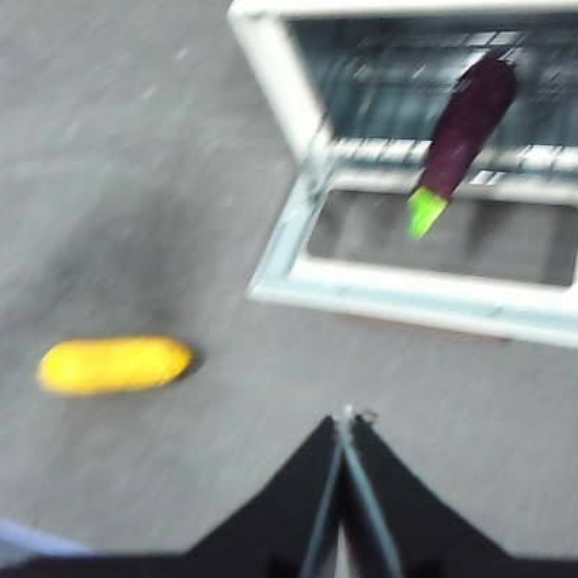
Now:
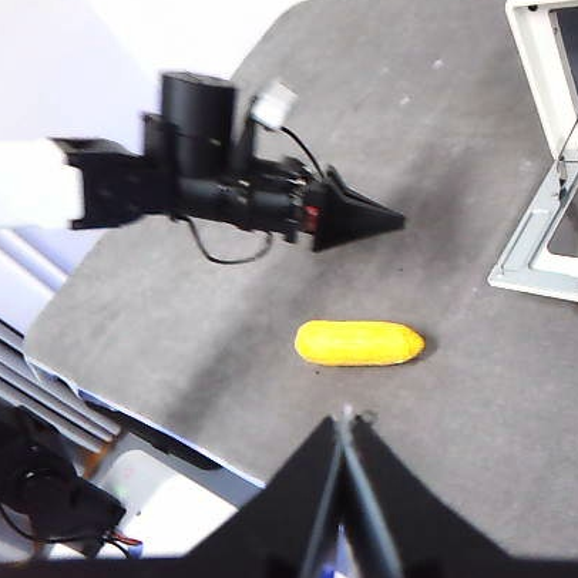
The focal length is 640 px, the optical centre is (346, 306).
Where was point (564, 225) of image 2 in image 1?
[320, 226]
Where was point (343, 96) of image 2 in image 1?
[79, 84]
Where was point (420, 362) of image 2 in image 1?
[187, 379]
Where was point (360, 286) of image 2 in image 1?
[115, 301]
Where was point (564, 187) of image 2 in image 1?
[315, 190]
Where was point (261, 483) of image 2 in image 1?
[14, 538]
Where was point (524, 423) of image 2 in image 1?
[295, 431]
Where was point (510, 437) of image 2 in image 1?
[282, 448]
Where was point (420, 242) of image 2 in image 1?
[178, 249]
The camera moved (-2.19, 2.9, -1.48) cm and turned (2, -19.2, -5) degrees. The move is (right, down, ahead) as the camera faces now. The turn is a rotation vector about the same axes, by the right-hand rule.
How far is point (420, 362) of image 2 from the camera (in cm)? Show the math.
In image 1: (187, 379)
Lens distortion: small
Without the rotation = (187, 379) rotated by (-2, 19.2, 5) degrees = (398, 395)
Disparity in y = 395 - 362 = 33 px
Pixels from centre = 395 - 306 = 89 px
Depth = (focal length * move down - pixels from centre * move ahead) / disparity = (640 * 2.9 - 89 * (-1.48)) / 33 = (1856 - (-131.72)) / 33 = 1987.72 / 33 = 60.2 cm
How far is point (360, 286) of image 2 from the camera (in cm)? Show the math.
In image 1: (115, 301)
Lens distortion: small
Without the rotation = (115, 301) rotated by (-2, 19.2, 5) degrees = (339, 313)
Disparity in y = 313 - 286 = 27 px
Pixels from centre = 313 - 306 = 7 px
Depth = (focal length * move down - pixels from centre * move ahead) / disparity = (640 * 2.9 - 7 * (-1.48)) / 27 = (1856 - (-10.36)) / 27 = 1866.36 / 27 = 69.1 cm
